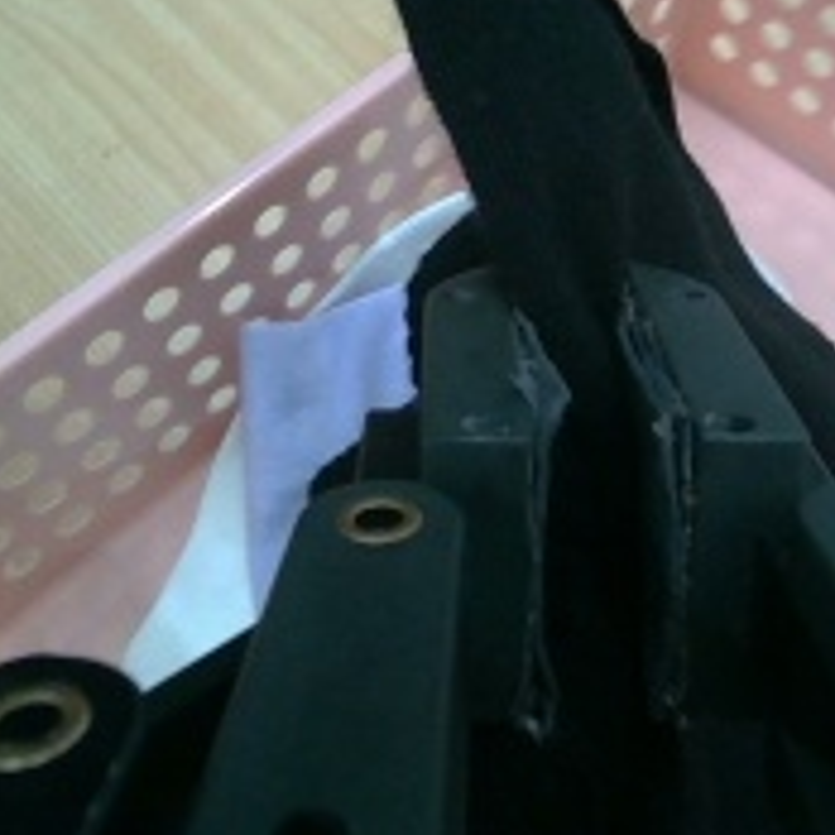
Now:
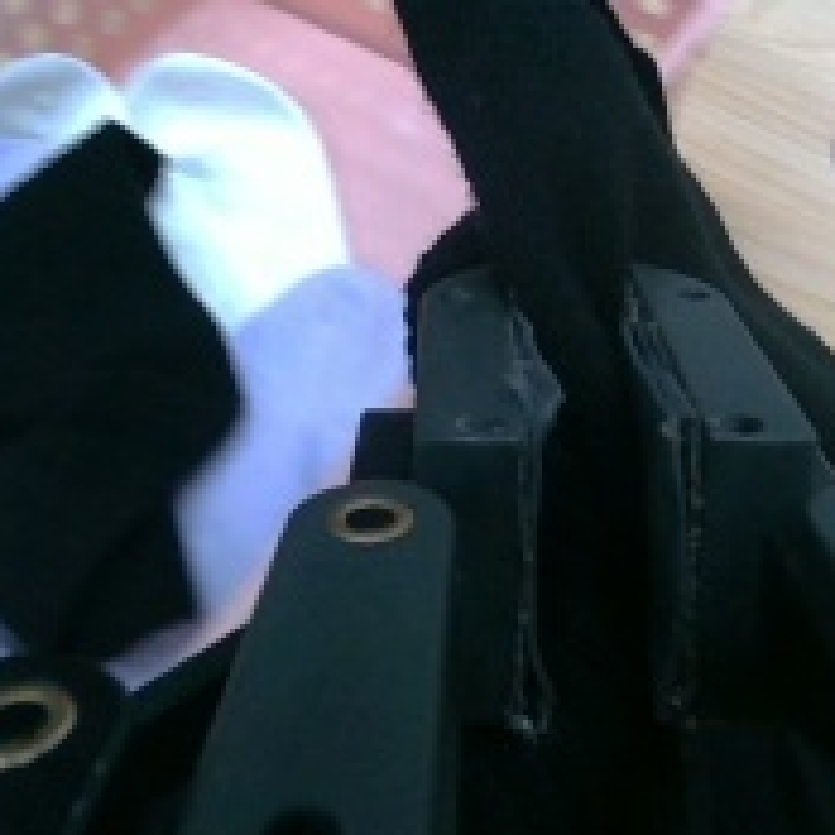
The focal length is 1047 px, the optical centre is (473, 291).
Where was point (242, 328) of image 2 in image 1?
hidden
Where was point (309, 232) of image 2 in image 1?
hidden
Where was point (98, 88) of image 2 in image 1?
hidden
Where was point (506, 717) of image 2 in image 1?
on the gripper
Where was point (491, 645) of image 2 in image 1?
on the gripper
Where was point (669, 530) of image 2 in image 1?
on the gripper
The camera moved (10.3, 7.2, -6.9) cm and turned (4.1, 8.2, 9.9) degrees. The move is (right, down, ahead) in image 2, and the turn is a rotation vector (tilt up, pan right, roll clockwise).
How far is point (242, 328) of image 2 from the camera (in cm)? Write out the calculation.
Same point in image 1: hidden, so can't triangulate
Depth by eye: about 31.5 cm
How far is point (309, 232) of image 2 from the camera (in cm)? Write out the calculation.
Same point in image 1: hidden, so can't triangulate
Depth by eye: about 33.9 cm
